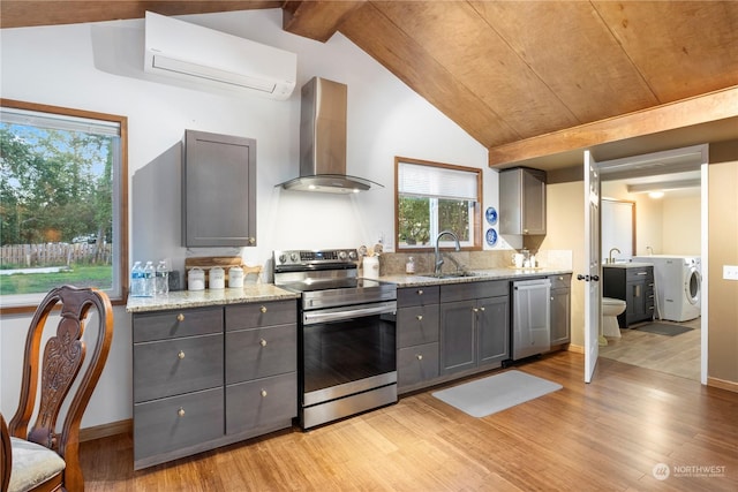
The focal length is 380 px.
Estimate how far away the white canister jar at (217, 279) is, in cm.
270.1
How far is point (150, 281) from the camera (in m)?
2.449
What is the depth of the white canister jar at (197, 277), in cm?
264.1
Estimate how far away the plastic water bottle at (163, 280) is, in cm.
252.7
